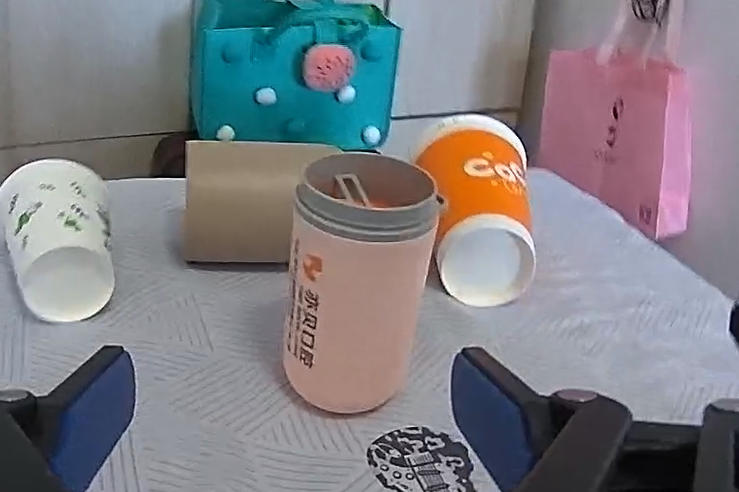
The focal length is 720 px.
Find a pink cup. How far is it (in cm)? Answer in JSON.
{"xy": [364, 212], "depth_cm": 27.3}
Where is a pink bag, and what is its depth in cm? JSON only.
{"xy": [614, 109], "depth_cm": 106.2}
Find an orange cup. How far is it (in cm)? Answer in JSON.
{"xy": [476, 157], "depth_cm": 45.9}
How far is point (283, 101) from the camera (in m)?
1.00
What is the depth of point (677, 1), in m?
0.96
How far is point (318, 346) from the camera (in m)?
0.30
